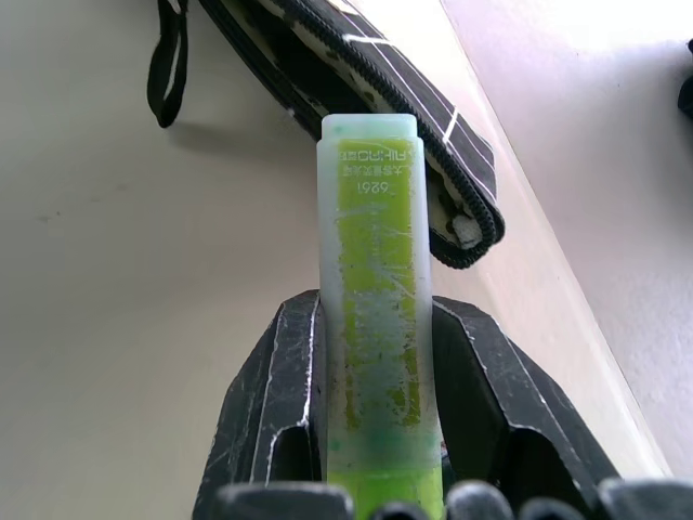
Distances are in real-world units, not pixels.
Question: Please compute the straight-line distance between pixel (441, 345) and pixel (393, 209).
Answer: 29 mm

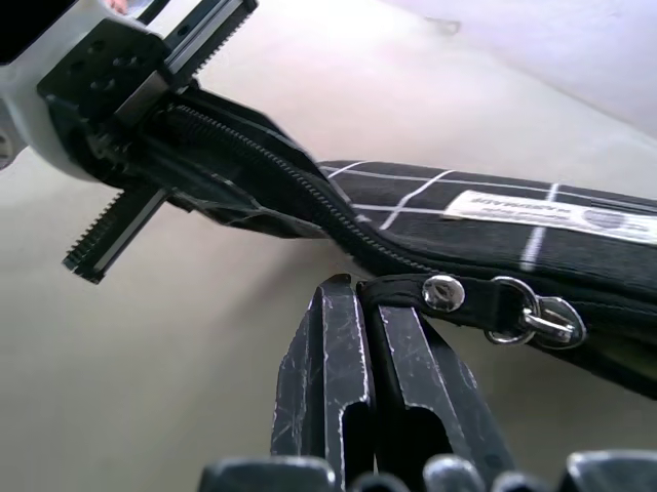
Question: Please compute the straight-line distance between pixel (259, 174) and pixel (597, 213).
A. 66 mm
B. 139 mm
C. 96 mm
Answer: C

